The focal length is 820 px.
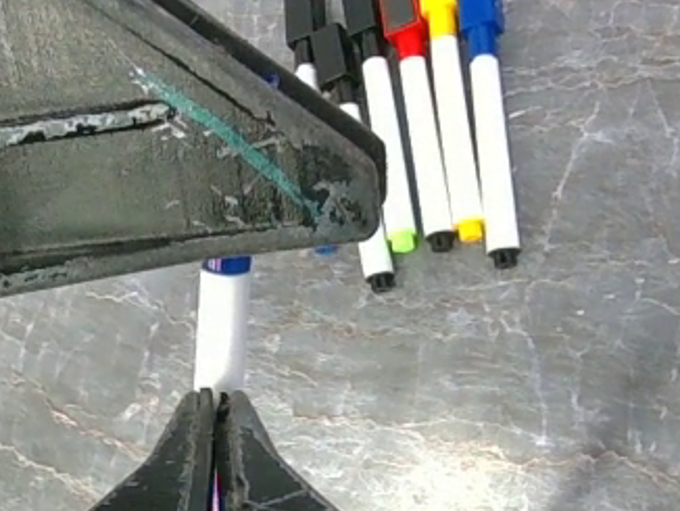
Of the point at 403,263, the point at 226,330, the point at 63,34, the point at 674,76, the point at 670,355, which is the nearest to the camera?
the point at 63,34

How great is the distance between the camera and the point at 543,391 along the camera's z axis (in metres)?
0.255

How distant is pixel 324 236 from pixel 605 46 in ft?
0.595

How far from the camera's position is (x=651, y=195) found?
257 mm

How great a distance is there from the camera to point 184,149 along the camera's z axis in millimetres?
124

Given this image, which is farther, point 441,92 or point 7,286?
point 441,92

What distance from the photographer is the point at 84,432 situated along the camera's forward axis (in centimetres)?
33.5

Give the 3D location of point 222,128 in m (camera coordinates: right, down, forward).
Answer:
(-0.018, -0.019, 0.123)

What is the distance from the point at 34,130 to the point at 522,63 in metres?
0.202

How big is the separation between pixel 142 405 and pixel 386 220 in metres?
0.127

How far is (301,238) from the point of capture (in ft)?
0.417

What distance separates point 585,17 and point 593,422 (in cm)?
13.0

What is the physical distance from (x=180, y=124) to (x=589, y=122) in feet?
0.591

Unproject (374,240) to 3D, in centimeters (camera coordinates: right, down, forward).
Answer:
(1.1, -0.5, 28.5)

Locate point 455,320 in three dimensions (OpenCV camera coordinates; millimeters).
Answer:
(37, 22, 273)

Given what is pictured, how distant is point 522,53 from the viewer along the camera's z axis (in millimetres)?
288

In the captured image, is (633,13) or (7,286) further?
(633,13)

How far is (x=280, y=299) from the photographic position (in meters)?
0.306

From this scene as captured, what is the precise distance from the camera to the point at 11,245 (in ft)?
0.428

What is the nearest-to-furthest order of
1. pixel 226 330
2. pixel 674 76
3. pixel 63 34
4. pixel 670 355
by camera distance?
1. pixel 63 34
2. pixel 226 330
3. pixel 670 355
4. pixel 674 76

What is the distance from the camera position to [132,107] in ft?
0.399

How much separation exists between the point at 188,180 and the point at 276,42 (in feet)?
0.740

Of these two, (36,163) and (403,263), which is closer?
(36,163)
